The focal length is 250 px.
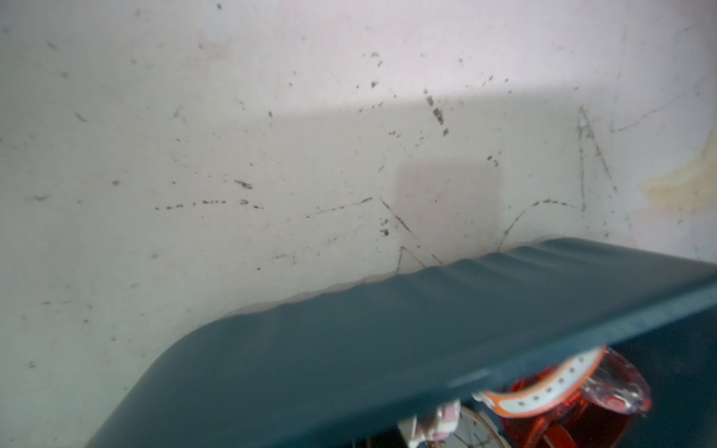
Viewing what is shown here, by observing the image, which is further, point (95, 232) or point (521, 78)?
point (521, 78)

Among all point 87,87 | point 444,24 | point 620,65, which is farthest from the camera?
point 620,65

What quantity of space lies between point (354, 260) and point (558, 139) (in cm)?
11.2

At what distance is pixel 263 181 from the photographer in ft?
0.30

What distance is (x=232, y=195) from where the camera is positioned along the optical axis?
0.09 m

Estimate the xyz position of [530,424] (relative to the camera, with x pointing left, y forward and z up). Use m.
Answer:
(-0.088, 0.125, -0.096)

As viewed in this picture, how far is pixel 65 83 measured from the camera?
7.3cm

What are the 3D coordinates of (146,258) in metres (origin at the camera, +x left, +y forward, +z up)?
(0.071, 0.086, -0.013)

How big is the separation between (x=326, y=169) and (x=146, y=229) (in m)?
0.06

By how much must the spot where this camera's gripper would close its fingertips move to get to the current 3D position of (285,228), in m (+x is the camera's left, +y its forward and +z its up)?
(0.026, 0.001, 0.047)

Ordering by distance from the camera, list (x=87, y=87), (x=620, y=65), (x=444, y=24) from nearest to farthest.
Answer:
(x=87, y=87), (x=444, y=24), (x=620, y=65)

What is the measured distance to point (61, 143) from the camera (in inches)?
2.97

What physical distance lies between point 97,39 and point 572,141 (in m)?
0.19

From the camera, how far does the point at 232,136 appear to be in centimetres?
8.6

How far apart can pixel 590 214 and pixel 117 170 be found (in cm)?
21.1

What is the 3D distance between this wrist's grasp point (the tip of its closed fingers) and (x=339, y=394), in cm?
4.3

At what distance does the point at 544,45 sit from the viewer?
10.8cm

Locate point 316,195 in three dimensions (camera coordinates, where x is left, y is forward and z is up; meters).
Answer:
(0.014, 0.097, 0.008)

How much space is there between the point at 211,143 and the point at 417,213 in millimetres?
82

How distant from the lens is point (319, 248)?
0.10 m

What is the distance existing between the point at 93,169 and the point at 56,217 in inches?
0.72

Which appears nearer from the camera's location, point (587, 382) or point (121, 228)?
point (121, 228)

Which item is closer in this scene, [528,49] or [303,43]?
[303,43]

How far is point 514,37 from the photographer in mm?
104

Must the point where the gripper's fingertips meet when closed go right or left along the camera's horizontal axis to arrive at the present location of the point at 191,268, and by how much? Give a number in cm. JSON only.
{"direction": "left", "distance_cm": 5.8}

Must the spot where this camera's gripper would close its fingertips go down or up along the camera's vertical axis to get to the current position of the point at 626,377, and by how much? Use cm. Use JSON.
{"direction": "down", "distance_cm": 1.9}

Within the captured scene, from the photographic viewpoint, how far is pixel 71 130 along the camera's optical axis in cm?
7.5
